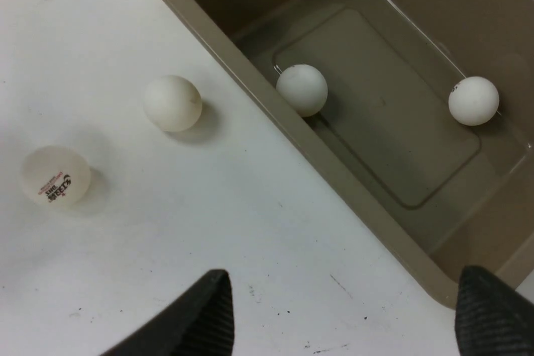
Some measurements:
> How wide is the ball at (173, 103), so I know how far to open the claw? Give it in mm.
Around 39 mm
